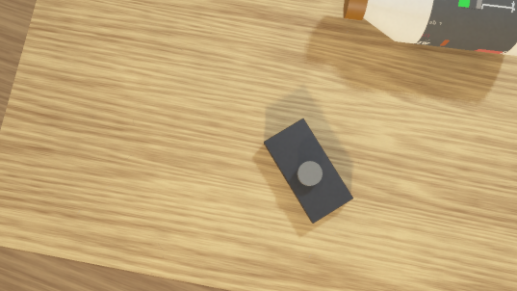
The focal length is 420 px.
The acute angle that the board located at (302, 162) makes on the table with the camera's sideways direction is 59 degrees.
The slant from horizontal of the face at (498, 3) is 11 degrees.
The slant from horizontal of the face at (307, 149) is 0 degrees.
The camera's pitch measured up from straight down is 7 degrees.
